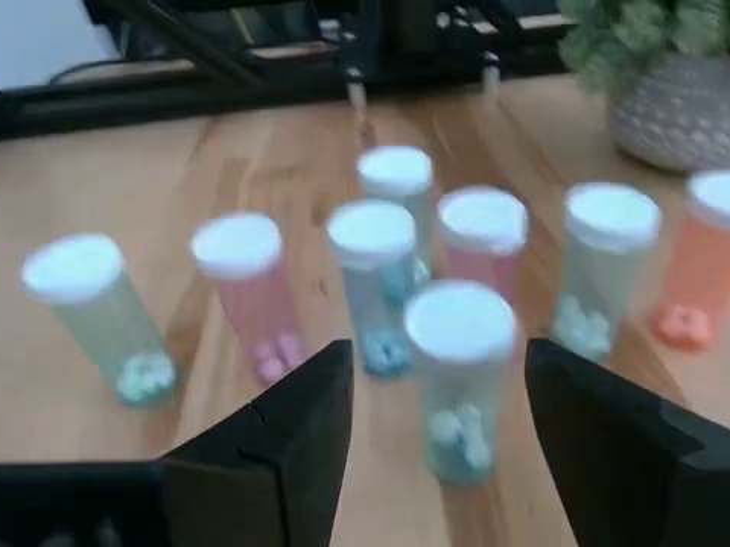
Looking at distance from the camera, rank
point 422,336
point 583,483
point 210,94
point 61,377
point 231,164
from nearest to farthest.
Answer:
point 583,483, point 422,336, point 61,377, point 231,164, point 210,94

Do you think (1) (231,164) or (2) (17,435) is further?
(1) (231,164)

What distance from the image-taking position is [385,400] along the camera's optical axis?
174 millimetres

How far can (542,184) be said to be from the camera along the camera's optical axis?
27.0 centimetres

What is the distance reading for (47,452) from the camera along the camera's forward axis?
0.18 m

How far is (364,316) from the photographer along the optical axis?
6.51 inches

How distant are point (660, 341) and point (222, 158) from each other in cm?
28.4

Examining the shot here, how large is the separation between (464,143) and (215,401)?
0.733 feet

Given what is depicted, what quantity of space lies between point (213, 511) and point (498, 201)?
0.13 metres

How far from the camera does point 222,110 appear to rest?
0.40 metres

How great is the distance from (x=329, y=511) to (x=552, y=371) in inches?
1.81

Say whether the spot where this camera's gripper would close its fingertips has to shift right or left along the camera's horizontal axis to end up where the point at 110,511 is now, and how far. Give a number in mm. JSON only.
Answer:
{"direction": "left", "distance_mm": 37}

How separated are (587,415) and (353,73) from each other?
1.144ft

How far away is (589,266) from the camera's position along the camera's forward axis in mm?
147

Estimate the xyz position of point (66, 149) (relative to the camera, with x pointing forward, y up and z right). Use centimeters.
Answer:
(38.5, 9.3, -22.3)

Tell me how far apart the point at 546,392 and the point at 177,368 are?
0.502ft

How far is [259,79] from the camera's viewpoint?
39.3 centimetres

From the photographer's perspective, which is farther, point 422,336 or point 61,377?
point 61,377

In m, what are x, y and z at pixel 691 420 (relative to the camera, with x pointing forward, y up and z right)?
(0.065, -0.020, 0.045)

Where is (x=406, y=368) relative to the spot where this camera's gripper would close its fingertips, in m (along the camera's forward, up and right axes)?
(0.075, -0.017, -0.003)

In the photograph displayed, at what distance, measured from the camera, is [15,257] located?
0.28 m

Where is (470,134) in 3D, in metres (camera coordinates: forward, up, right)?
(0.330, 0.094, 0.072)

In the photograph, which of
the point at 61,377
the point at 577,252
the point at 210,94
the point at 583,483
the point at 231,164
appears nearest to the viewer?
the point at 583,483

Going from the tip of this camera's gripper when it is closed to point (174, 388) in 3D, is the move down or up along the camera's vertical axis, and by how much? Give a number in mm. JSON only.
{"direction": "down", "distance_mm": 25}

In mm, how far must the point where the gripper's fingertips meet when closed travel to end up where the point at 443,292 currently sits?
22

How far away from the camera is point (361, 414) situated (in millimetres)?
171

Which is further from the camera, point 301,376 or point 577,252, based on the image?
point 577,252
